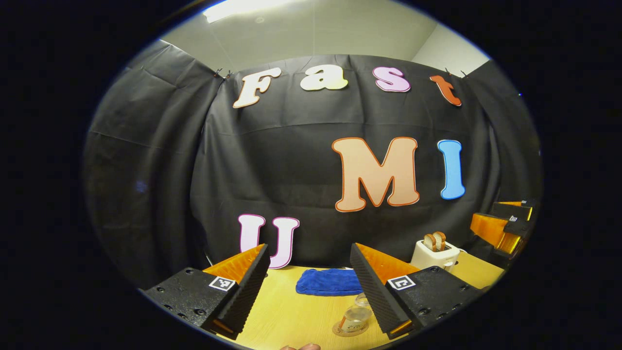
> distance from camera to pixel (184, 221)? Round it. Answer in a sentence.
That's 24 inches.
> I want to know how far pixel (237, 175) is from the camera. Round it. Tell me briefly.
Depth: 26 inches.
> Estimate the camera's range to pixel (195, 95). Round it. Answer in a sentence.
I'd say 25 inches.
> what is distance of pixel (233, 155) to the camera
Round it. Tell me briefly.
Roughly 27 inches.
